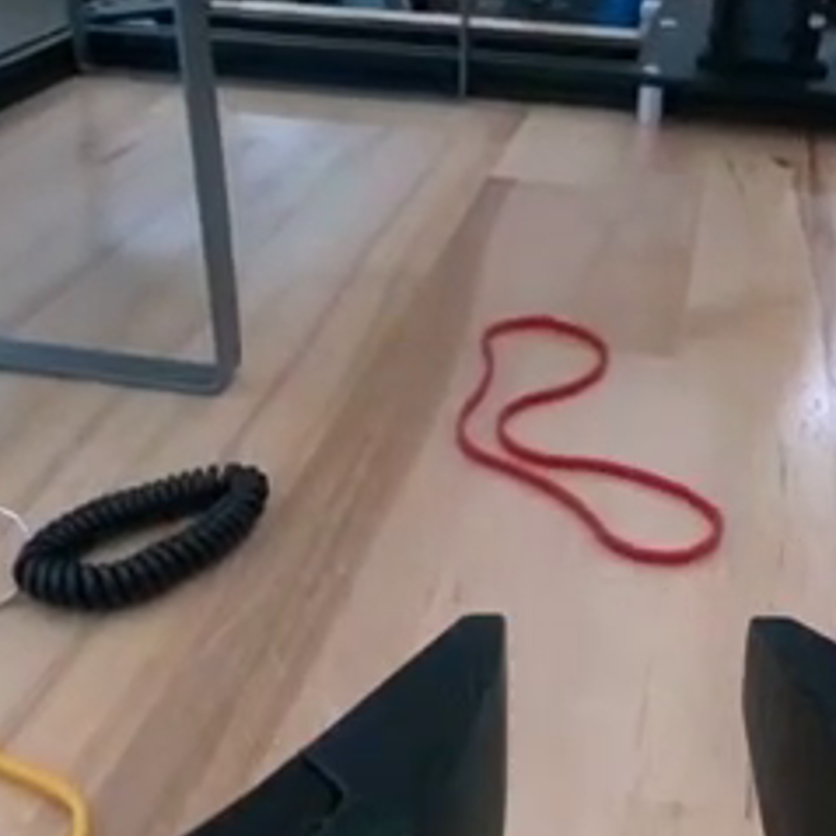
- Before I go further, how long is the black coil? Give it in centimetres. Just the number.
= 5.8
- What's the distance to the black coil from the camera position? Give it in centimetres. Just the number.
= 27.7
